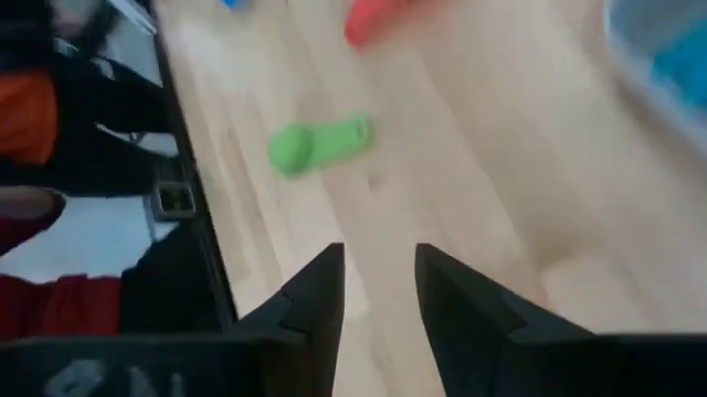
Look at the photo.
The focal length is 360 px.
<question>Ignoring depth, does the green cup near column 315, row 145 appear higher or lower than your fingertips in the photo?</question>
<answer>Higher.</answer>
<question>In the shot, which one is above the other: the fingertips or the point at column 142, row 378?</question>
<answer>The fingertips.</answer>
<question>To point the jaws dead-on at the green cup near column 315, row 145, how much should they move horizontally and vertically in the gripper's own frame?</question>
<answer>2.0 inches left, then 1.0 inches down.</answer>
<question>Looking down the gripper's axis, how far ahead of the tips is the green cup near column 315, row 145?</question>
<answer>About 10.4 inches.</answer>
